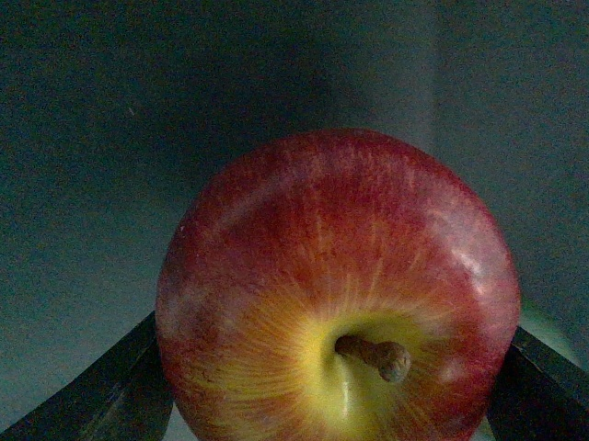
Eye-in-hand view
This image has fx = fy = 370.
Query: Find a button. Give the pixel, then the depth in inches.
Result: Not found
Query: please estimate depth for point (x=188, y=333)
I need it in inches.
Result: 2.6
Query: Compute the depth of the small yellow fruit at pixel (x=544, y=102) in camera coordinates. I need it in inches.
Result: Not in the image
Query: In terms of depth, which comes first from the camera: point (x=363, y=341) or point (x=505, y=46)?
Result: point (x=363, y=341)
